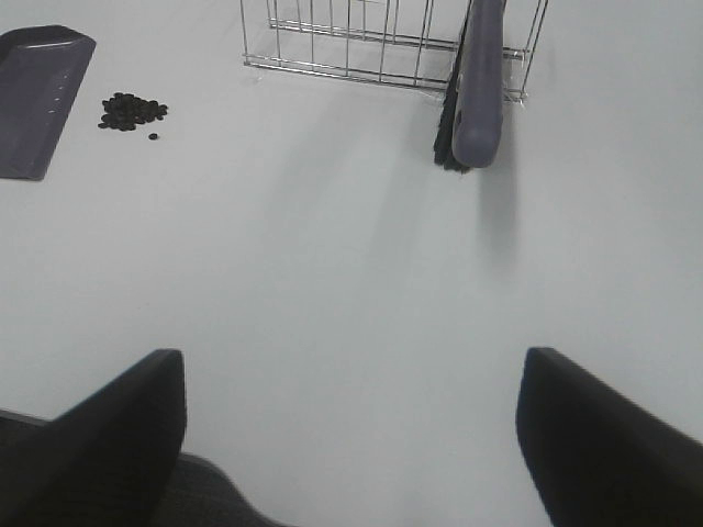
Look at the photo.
1. the point at column 307, row 180 further from lens than the point at column 339, row 419
Yep.
2. the point at column 255, row 482 further from lens than the point at column 551, row 311
Nope.
3. the point at column 594, row 188 further from lens than the point at column 276, row 347
Yep.
4. Could you estimate how far the point at column 631, row 20 is from the camera? Use a full sentence.
Seen from the camera, the point at column 631, row 20 lies at a depth of 652 millimetres.
5. Quick check: how far is the point at column 551, row 311 from the point at column 255, row 482? Use a full sentence.
distance from the point at column 551, row 311 to the point at column 255, row 482 is roughly 233 millimetres
